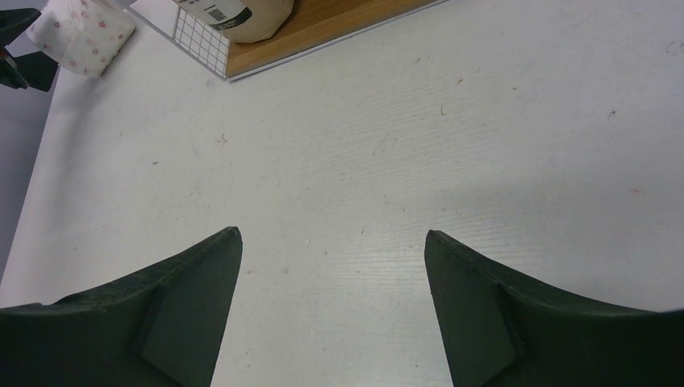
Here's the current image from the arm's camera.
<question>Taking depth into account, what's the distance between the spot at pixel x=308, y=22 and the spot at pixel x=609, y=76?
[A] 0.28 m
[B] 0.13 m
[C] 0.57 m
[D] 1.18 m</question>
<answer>A</answer>
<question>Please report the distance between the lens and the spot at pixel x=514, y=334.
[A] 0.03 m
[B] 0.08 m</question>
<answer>B</answer>
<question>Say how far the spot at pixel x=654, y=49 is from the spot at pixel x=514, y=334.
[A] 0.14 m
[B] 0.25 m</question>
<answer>B</answer>
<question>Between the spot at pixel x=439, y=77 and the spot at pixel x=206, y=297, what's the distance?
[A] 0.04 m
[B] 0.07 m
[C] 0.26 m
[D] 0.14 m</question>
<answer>C</answer>
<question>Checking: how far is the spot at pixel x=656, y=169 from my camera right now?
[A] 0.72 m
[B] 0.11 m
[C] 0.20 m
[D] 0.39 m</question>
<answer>C</answer>
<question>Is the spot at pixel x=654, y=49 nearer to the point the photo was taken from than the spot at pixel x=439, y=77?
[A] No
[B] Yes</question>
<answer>B</answer>
